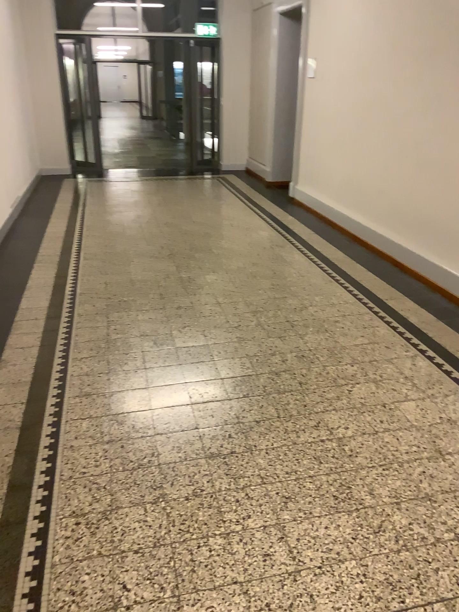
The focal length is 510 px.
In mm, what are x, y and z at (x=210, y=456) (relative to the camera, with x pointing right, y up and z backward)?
(-78, -676, -2176)

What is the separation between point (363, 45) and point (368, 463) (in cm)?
407

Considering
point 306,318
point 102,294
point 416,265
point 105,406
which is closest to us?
point 105,406

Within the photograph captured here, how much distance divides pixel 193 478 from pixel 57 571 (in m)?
0.60

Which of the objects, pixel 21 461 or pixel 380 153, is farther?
pixel 380 153

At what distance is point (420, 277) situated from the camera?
4.07 m

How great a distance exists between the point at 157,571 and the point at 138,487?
39 cm

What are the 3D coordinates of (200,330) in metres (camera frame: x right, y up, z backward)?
(-0.18, -0.20, -3.28)

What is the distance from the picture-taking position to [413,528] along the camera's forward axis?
72.0 inches

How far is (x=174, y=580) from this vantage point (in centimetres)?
164

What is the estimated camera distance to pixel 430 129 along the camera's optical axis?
384 cm

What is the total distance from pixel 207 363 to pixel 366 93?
326cm

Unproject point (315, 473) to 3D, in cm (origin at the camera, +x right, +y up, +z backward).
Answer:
(36, -72, -209)

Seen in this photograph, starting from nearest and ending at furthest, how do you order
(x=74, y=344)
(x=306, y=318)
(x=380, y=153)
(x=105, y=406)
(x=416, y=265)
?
(x=105, y=406) → (x=74, y=344) → (x=306, y=318) → (x=416, y=265) → (x=380, y=153)

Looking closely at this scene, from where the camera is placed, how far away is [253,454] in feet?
7.19

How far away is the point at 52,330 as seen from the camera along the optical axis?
3.27 metres

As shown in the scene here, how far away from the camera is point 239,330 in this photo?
10.8 feet

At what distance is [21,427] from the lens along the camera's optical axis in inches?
91.9

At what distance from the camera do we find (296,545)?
1.76 metres

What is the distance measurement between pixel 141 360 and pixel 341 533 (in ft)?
4.93

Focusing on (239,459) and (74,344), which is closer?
(239,459)

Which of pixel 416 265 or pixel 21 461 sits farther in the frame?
pixel 416 265

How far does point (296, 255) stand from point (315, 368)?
77.2 inches
